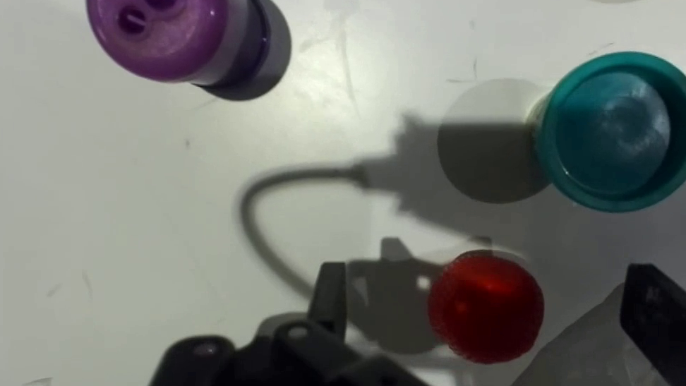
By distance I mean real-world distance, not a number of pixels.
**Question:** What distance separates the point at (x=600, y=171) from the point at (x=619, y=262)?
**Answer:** ~7.1 cm

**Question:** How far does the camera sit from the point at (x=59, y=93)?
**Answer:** ~23.6 cm

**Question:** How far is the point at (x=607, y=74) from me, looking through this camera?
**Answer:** ~15.9 cm

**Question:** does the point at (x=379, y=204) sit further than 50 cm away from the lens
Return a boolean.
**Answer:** False

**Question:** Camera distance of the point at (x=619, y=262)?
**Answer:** ~21.4 cm

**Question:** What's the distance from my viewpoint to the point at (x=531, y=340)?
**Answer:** ~19.2 cm

